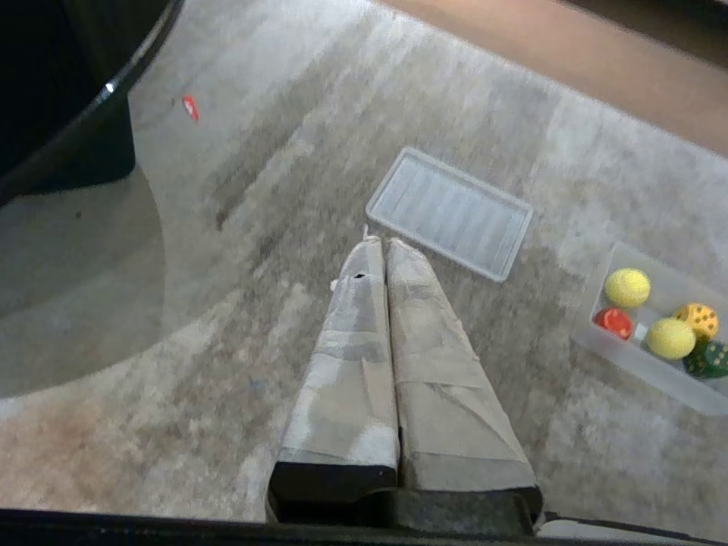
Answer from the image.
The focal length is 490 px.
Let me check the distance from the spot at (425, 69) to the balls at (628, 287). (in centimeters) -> Roughly 61.3 centimeters.
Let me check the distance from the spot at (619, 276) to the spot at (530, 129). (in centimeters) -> Roughly 37.8 centimeters.
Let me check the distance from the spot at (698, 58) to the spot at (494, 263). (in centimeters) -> Roughly 89.0 centimeters.
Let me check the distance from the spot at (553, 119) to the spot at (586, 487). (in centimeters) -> Roughly 73.7 centimeters.
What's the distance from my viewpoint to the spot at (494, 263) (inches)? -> Roughly 34.6 inches.
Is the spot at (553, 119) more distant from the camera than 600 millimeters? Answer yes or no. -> Yes.
